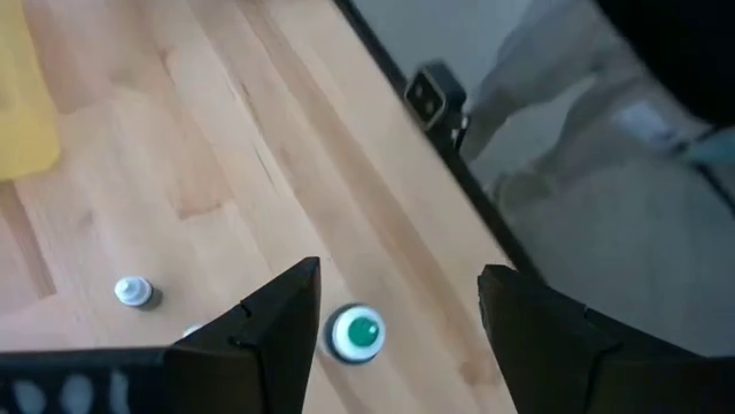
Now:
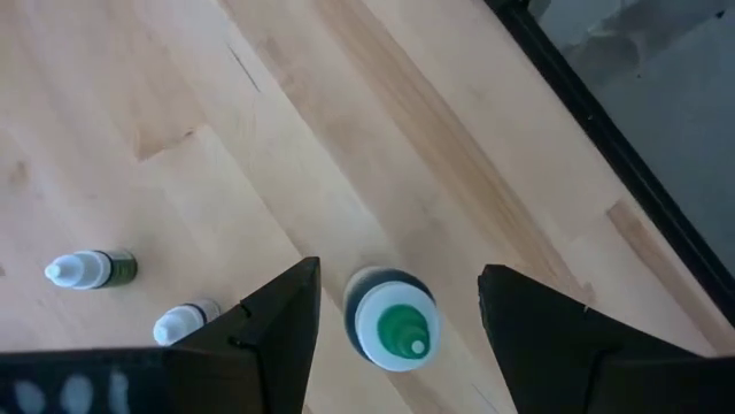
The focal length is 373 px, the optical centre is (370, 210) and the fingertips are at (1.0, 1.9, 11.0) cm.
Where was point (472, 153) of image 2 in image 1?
[418, 244]
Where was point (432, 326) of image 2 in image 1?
[379, 337]
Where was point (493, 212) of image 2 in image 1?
[429, 286]
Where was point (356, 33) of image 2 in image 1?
[344, 154]
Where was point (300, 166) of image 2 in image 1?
[295, 238]
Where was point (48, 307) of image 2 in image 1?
[84, 322]
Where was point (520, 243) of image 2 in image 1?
[447, 310]
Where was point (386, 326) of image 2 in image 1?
[353, 331]
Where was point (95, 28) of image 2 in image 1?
[164, 127]
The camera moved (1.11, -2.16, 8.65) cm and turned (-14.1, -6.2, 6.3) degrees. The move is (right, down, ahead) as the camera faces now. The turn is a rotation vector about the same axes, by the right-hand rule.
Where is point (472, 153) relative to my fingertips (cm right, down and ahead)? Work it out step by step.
In image 1: (418, 244)
Lens distortion: small, but the parallax is too slight for a reliable depth
Depth: about 22.5 cm
Right of the camera = (x - centre x) * depth / focal length = (472 - 370) * 22.5 / 373 = 6.2 cm
Down from the camera = (y - centre y) * depth / focal length = (153 - 210) * 22.5 / 373 = -3.4 cm
Offset = (right, down, depth) - fingertips = (6.2, -3.4, 22.5) - (1.0, 1.9, 11.0) = (5.2, -5.3, 11.5) cm
Would the fingertips close on that exact spot? no
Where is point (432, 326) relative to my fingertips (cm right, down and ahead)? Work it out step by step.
In image 1: (379, 337)
Lens distortion: small
With the camera's turn undone = (379, 337) rotated by (14.1, 6.2, -6.3) degrees = (427, 238)
Disparity in y = 238 - 326 = -88 px
Pixels from centre = 238 - 210 = 28 px
Depth = (focal length * move down - pixels from centre * move ahead) / disparity = (373 * (-2.16) - 28 * 8.65) / (-88) = (-805.68 - 242.2) / (-88) = -1047.88 / (-88) = 11.9 cm
Right of the camera = (x - centre x) * depth / focal length = (432 - 370) * 11.9 / 373 = 2.0 cm
Down from the camera = (y - centre y) * depth / focal length = (326 - 210) * 11.9 / 373 = 3.7 cm
Offset = (right, down, depth) - fingertips = (2.0, 3.7, 11.9) - (1.0, 1.9, 11.0) = (1.0, 1.8, 0.9) cm
Would the fingertips close on that exact spot? no
